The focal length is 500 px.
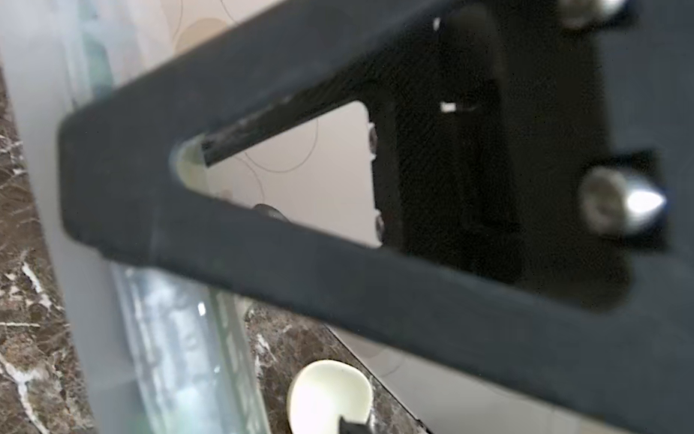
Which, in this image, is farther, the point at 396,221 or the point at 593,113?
the point at 396,221

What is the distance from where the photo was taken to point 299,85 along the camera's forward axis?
2.33 inches

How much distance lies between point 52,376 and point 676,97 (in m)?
0.345

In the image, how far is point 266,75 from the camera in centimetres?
5.8

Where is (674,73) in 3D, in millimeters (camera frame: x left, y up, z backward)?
(-31, 14, -56)

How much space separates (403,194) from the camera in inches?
4.66

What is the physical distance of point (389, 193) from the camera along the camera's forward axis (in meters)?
0.121

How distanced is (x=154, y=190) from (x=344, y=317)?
0.086 feet

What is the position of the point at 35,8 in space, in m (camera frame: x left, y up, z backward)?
(0.041, 0.026, -0.057)

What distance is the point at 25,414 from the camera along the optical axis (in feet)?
0.898

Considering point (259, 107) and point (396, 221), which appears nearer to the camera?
point (259, 107)

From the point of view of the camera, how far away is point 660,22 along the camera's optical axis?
5.6 centimetres

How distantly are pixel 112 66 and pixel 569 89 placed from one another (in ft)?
0.186

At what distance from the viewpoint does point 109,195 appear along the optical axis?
0.189 feet

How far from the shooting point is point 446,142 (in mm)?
121

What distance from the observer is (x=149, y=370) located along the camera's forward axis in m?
0.064

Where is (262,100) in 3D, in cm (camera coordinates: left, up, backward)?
(1.0, 1.3, -5.9)

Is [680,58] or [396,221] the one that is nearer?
[680,58]

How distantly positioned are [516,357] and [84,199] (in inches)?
2.03

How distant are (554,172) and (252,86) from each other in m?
0.038

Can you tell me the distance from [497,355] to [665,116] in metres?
0.028
